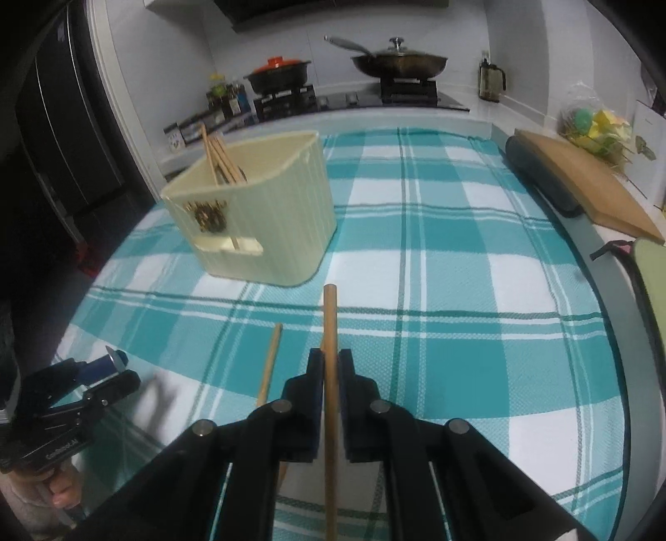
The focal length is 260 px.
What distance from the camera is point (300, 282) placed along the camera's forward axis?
0.264 m

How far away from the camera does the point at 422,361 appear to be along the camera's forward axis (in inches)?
7.52

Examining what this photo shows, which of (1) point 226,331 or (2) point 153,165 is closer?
(1) point 226,331

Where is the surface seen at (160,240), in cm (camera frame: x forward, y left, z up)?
(40.1, 31.7, 8.9)

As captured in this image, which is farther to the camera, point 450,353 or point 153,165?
point 153,165

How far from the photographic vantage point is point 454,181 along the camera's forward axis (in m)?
0.352

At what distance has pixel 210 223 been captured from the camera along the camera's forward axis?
0.216 m

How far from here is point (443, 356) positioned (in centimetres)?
18.9

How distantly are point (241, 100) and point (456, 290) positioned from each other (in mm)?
1200

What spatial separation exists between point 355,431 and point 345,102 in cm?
81.8

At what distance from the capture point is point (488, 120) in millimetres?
438

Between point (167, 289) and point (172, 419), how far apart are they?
18.7 centimetres

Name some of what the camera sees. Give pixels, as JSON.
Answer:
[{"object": "wooden cutting board", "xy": [583, 183]}]

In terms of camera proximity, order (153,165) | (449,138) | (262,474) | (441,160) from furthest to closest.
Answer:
(153,165), (449,138), (441,160), (262,474)

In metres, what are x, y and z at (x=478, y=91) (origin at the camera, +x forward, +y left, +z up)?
(0.702, -0.640, 0.836)

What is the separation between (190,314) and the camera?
26.7 centimetres

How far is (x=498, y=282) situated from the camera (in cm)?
22.0

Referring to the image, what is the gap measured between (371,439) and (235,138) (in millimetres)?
752
